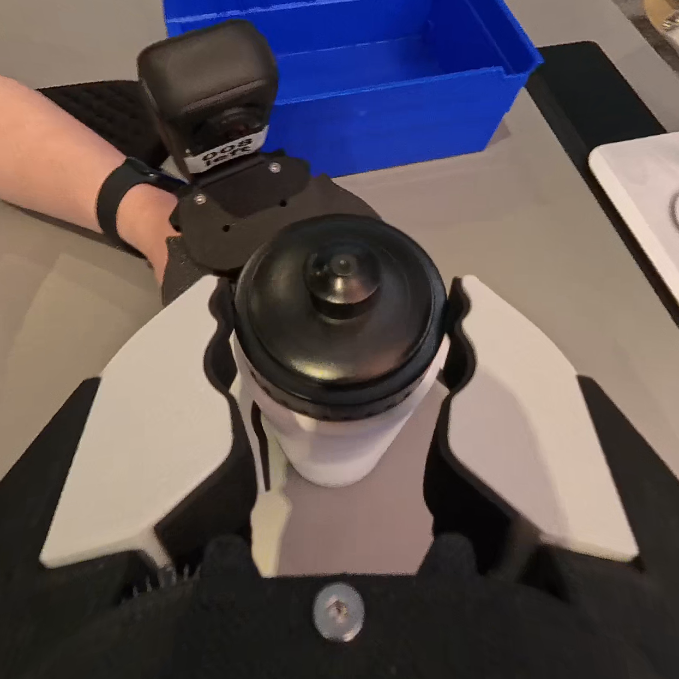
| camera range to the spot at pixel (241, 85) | 13.8 cm |
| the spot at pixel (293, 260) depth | 13.0 cm |
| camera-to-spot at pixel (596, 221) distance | 39.3 cm |
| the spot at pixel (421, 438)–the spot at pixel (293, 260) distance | 22.3 cm |
